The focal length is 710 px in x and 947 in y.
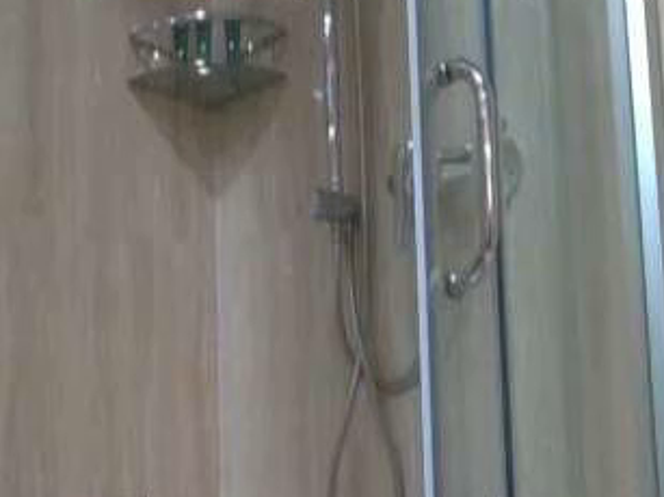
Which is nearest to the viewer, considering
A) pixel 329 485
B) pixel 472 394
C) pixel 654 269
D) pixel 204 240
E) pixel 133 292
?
pixel 472 394

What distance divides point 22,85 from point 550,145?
2.788ft

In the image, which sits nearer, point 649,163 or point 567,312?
point 649,163

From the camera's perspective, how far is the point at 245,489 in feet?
4.356

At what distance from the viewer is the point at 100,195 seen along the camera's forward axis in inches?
49.59

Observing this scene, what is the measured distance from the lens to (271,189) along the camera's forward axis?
4.442ft

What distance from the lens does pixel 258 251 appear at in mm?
1363

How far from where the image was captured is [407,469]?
1091 mm

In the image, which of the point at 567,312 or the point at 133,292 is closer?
the point at 567,312

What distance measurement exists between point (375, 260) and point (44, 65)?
0.627m

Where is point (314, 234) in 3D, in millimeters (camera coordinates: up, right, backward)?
(17, -35, -1272)

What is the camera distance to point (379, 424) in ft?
3.741

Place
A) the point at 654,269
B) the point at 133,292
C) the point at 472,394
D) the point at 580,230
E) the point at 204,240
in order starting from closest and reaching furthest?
the point at 472,394 < the point at 654,269 < the point at 580,230 < the point at 133,292 < the point at 204,240

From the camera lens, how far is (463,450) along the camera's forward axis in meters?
0.583

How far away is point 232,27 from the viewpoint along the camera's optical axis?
1.374 meters

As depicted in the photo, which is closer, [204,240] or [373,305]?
[373,305]

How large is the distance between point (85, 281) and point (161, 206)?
20.0cm

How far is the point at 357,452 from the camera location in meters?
1.160

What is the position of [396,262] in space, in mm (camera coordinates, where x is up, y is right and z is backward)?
(-19, 101, -1144)

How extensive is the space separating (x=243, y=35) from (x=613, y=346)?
80.4cm

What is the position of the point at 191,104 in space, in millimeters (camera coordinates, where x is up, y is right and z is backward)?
(218, -290, -1427)

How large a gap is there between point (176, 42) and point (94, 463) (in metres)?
0.617

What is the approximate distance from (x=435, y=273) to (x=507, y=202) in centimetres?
47.1
